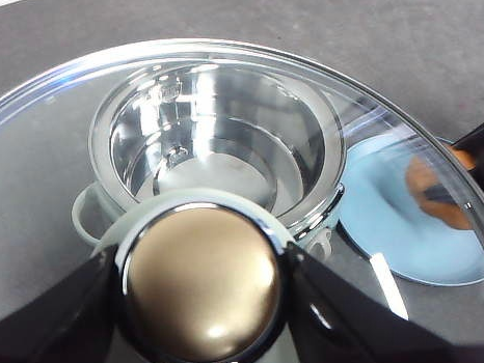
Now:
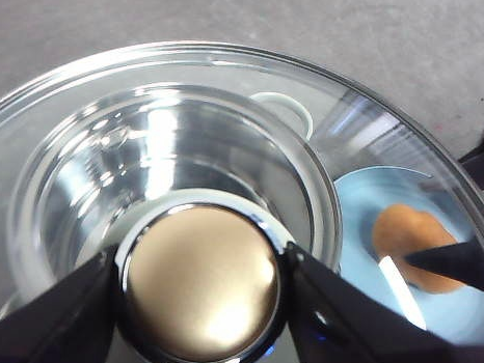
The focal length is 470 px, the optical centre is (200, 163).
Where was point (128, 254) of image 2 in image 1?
moved
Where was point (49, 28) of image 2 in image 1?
[121, 18]
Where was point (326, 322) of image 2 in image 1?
on the gripper
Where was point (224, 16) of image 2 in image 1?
[271, 10]
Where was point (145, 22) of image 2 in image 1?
[202, 14]
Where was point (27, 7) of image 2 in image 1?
[105, 2]
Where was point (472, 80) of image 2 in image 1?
out of view
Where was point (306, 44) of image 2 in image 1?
[344, 34]
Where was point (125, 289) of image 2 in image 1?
moved
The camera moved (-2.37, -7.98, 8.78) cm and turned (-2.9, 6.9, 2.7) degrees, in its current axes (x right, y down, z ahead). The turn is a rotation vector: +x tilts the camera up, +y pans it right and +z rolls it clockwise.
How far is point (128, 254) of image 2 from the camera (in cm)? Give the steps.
In image 1: it moved, so can't triangulate
Depth ~ 11.4 cm
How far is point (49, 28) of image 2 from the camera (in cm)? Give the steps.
In image 1: (121, 18)
Lens distortion: small
Without the rotation = (121, 18) rotated by (2.9, -6.9, -2.7) degrees = (52, -8)
Shift in y = -8 - 28 = -36 px
Pixels from centre = -8 - 163 = -171 px
Depth = (focal length * move down - pixels from centre * move ahead) / shift = (470 * (-7.98) - (-171) * 8.78) / (-36) = (-3750.6 - (-1501.38)) / (-36) = -2249.22 / (-36) = 62.5 cm
